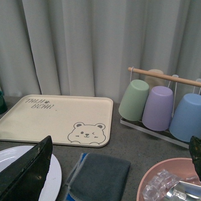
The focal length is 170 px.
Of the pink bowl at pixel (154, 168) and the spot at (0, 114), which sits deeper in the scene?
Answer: the spot at (0, 114)
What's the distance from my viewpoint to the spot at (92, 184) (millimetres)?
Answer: around 356 mm
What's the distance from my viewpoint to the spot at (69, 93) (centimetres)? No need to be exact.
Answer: around 71 cm
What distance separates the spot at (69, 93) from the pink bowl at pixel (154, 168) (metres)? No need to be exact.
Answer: around 0.50 m
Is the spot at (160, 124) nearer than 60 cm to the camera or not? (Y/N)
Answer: Y
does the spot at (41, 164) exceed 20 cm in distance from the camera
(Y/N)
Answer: N
